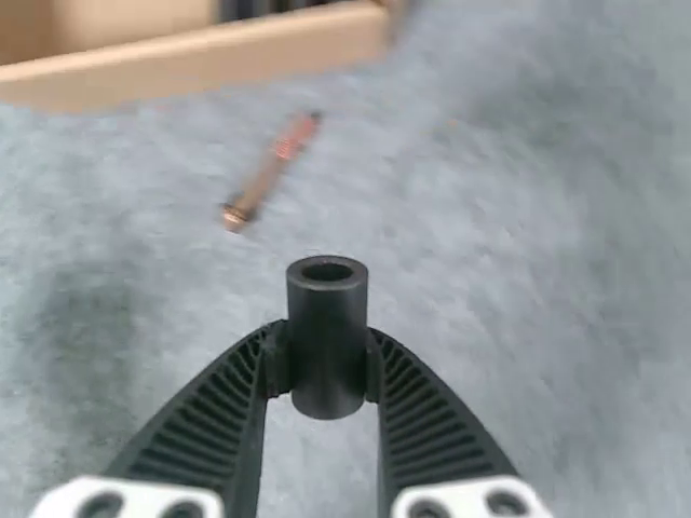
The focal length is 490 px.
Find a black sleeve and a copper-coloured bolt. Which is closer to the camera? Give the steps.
Black sleeve: at (326, 313), depth ≈ 11.4 cm
Copper-coloured bolt: at (271, 172), depth ≈ 26.7 cm
Depths: 11.4 < 26.7
Closer to the camera: black sleeve
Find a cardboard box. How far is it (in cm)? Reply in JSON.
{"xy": [184, 58], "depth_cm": 21.1}
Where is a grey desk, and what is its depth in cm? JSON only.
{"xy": [563, 216], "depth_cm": 26.1}
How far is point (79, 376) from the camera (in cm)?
28.8
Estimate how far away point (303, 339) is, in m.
0.118
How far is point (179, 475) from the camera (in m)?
0.079
